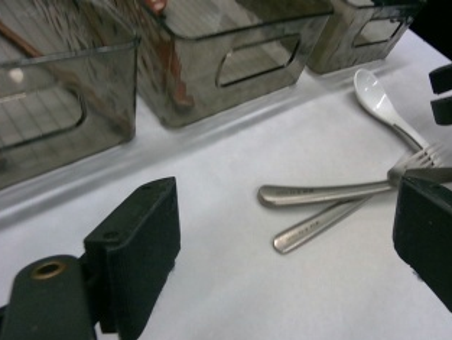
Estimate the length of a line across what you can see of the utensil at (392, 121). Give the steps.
True size ≈ 9.6 cm
Opposite edges: (356, 74), (413, 148)
Apparent size = √((413 − 356)² + (148 − 74)²) = 93 px
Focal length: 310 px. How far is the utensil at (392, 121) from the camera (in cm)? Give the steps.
Depth = focal length × true size / apparent size = 310 × 9.6 / 93 = 32.0 cm
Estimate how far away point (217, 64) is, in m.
0.204
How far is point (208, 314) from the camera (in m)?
0.166
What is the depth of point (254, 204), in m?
0.216
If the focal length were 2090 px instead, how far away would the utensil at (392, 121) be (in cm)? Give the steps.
Depth = focal length × true size / apparent size = 2090 × 9.6 / 93 = 215.7 cm
